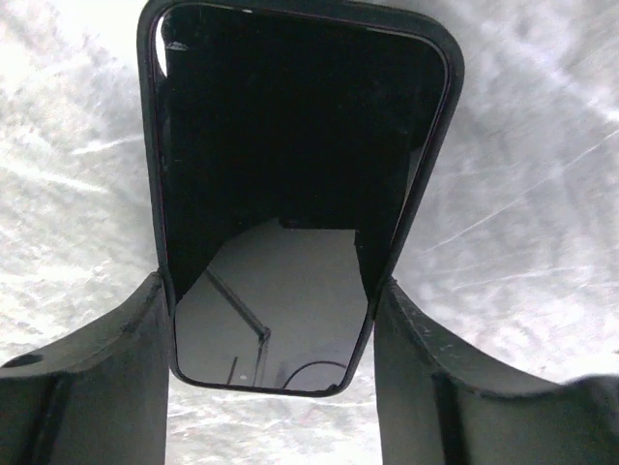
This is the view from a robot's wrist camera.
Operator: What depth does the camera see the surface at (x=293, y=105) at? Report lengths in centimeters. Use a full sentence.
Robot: From the look of it, the surface at (x=293, y=105) is 10.4 centimeters from the camera.
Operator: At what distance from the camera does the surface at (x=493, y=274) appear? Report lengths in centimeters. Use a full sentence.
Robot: From where the picture was taken, the surface at (x=493, y=274) is about 15.4 centimeters away.
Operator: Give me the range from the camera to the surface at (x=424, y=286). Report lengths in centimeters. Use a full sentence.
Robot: The surface at (x=424, y=286) lies at roughly 15.7 centimeters from the camera.
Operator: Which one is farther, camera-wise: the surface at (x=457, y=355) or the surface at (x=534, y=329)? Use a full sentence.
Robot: Comparing the surface at (x=534, y=329) and the surface at (x=457, y=355), the more distant object is the surface at (x=534, y=329).
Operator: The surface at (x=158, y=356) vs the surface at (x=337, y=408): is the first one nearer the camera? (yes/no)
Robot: yes
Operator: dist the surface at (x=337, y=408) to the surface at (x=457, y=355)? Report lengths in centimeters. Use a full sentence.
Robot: The surface at (x=457, y=355) lies at a distance from the surface at (x=337, y=408) of about 14.6 centimeters.
